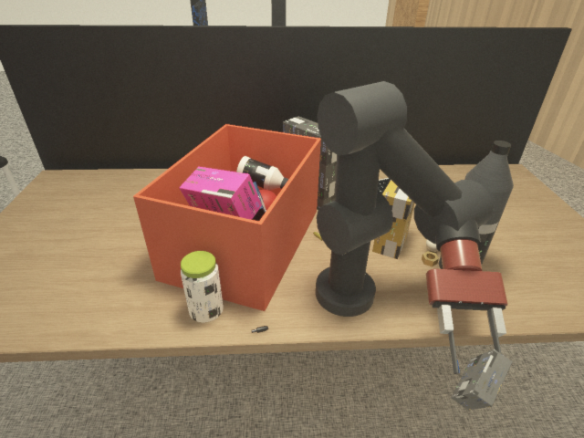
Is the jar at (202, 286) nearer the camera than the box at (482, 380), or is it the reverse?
box
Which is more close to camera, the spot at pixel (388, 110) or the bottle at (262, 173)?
spot at pixel (388, 110)
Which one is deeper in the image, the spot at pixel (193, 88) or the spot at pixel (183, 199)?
spot at pixel (193, 88)
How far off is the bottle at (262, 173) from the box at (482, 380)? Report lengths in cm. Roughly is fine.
64
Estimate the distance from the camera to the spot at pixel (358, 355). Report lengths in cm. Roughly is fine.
154
